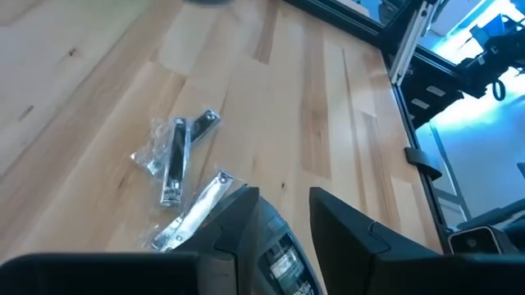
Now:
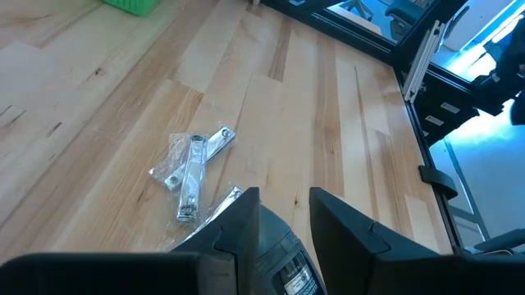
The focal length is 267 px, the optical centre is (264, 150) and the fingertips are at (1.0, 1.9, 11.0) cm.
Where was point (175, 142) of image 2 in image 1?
[157, 127]
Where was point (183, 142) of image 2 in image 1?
[165, 126]
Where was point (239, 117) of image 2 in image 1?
[225, 100]
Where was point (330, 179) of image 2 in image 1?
[318, 161]
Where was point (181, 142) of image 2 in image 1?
[164, 126]
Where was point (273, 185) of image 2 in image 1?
[260, 168]
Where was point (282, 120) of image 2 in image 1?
[269, 103]
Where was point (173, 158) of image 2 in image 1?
[155, 143]
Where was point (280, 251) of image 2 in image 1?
[266, 233]
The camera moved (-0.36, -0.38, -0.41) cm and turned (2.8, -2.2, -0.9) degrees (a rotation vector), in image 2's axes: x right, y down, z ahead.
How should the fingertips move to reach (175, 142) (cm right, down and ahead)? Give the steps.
Match in image 1: (157, 127)
Lens distortion: small
With the camera's turn undone = (157, 127) rotated by (-2.8, 2.2, 0.9) degrees = (169, 139)
Shift in x = 169 − 175 = -6 px, too small to triangulate
Estimated depth ≈ 23.3 cm
Right of the camera = (x − centre x) × depth / focal length = (175 − 264) × 23.3 / 267 = -7.8 cm
Down from the camera = (y − centre y) × depth / focal length = (142 − 150) × 23.3 / 267 = -0.7 cm
From the fingertips = (right, down, depth) − fingertips = (-7.8, -0.7, 23.3) − (1.0, 1.9, 11.0) = (-8.8, -2.6, 12.3) cm
Would the fingertips close on that exact spot? no
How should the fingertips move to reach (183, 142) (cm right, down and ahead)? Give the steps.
Match in image 1: (165, 126)
Lens distortion: small
With the camera's turn undone = (165, 126) rotated by (-2.8, 2.2, 0.9) degrees = (177, 138)
Shift in x = 177 − 183 = -6 px, too small to triangulate
Estimated depth ≈ 23.5 cm
Right of the camera = (x − centre x) × depth / focal length = (183 − 264) × 23.5 / 267 = -7.1 cm
Down from the camera = (y − centre y) × depth / focal length = (142 − 150) × 23.5 / 267 = -0.7 cm
From the fingertips = (right, down, depth) − fingertips = (-7.1, -0.7, 23.5) − (1.0, 1.9, 11.0) = (-8.1, -2.6, 12.5) cm
Would the fingertips close on that exact spot? no
